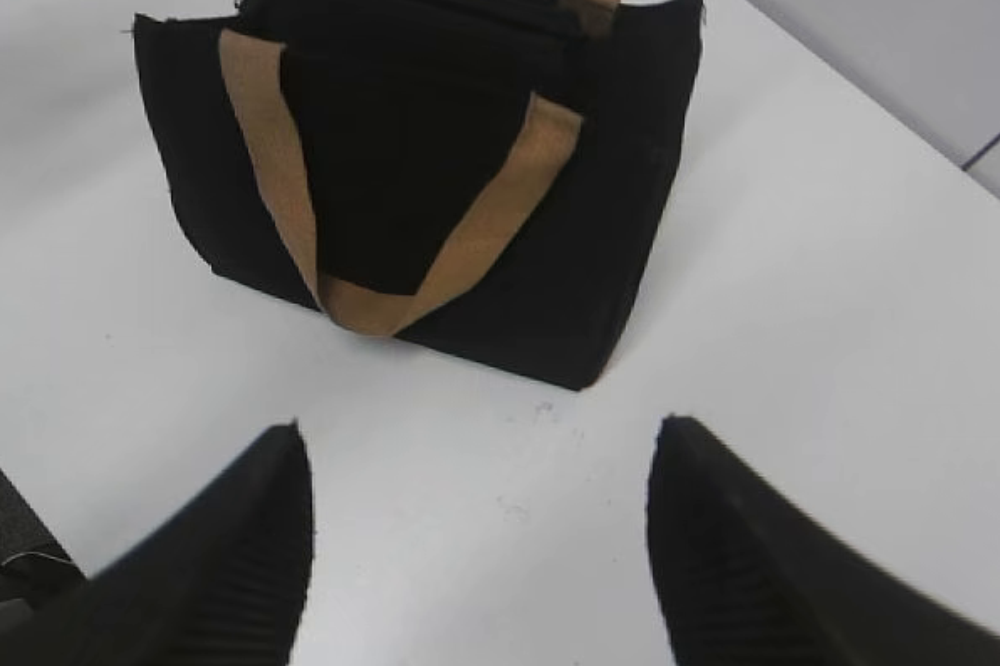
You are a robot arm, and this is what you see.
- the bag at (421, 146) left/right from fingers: left by 23 mm
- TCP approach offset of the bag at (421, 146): 258 mm
